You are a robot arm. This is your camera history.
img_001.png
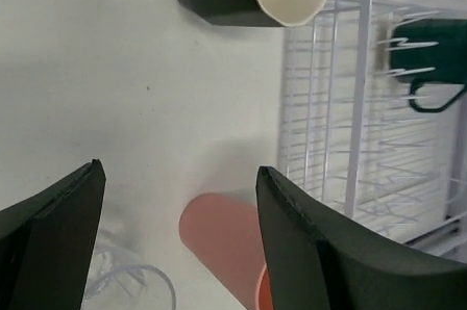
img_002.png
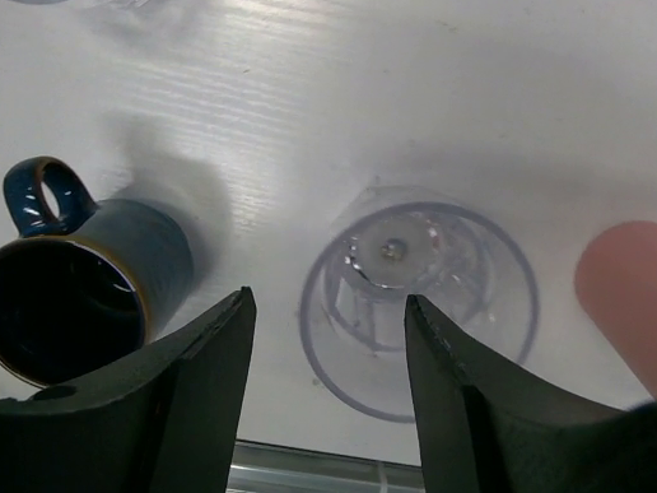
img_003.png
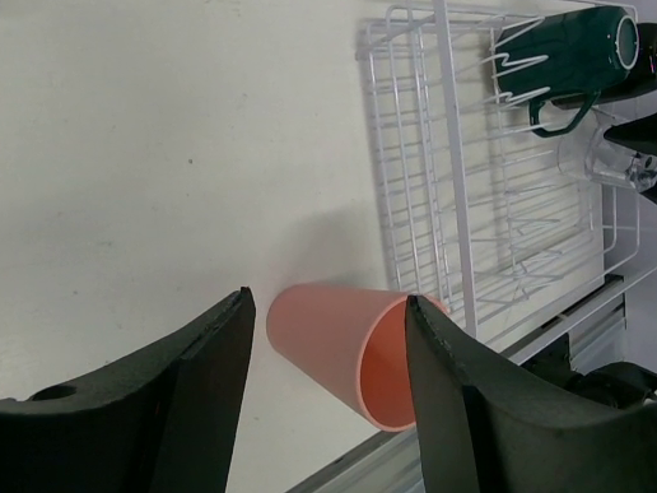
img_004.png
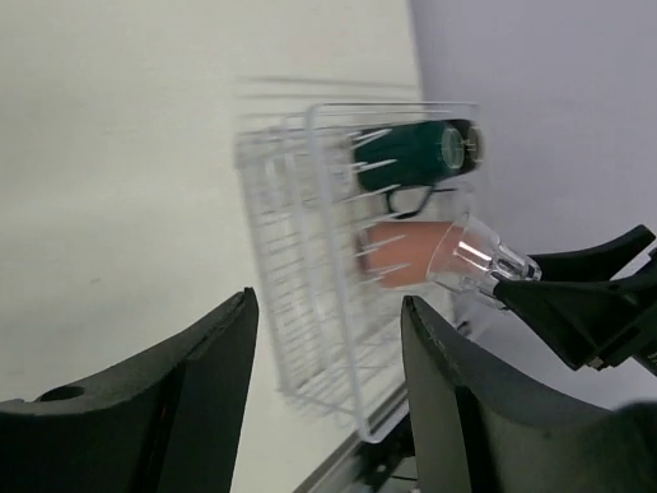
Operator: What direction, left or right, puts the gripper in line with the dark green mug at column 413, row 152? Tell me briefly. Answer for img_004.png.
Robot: Right!
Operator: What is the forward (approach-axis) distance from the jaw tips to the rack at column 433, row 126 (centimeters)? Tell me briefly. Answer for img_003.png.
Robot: 32.1 centimetres from the fingertips.
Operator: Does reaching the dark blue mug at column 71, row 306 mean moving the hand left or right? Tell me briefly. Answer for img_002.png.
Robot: Left!
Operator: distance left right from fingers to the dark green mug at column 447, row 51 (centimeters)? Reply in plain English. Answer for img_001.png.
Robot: Roughly 28.9 centimetres to the right for the dark green mug at column 447, row 51.
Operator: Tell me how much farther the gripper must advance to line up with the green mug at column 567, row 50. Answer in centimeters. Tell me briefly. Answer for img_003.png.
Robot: Approx. 34.7 centimetres.
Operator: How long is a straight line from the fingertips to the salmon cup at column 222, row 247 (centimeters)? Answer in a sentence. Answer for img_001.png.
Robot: I estimate 20.7 centimetres.
